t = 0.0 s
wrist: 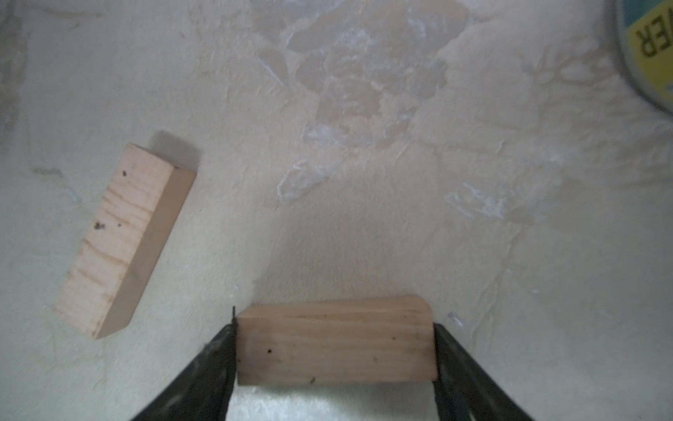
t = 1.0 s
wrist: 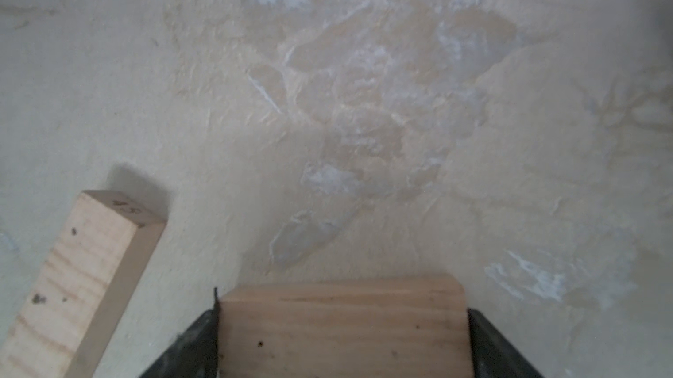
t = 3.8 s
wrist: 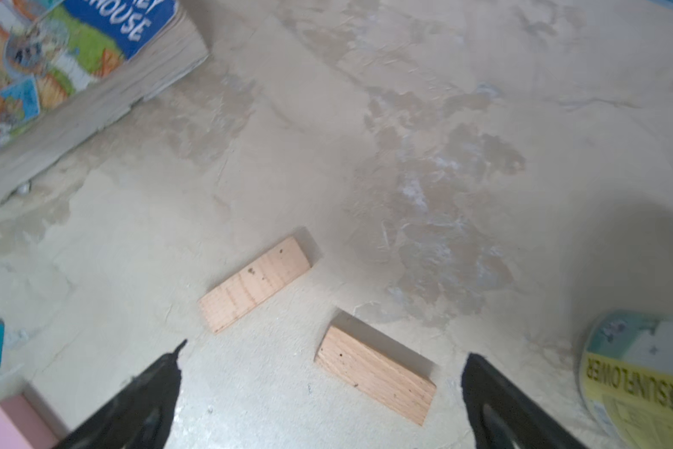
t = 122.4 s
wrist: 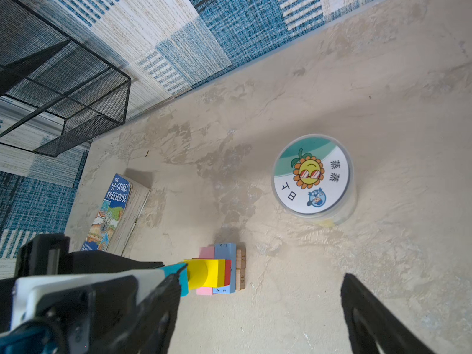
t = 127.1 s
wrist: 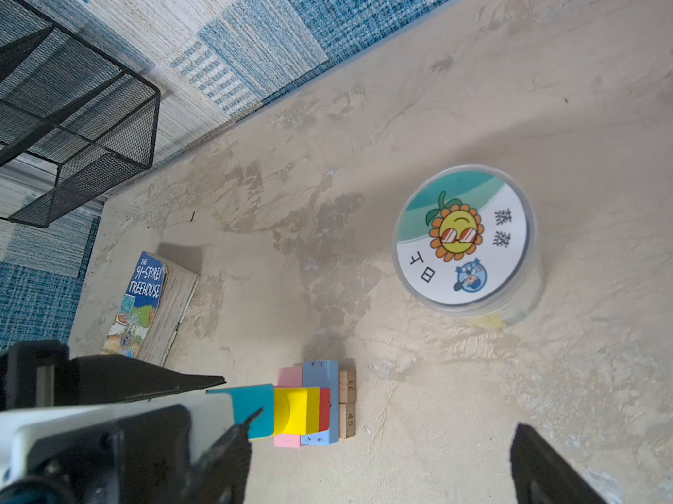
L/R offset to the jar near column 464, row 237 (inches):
right: 1.9
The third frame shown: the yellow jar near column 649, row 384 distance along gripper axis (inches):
1.4
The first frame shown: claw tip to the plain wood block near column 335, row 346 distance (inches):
0.3
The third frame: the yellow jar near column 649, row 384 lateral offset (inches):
right: 6.9
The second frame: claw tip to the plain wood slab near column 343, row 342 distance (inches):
0.3
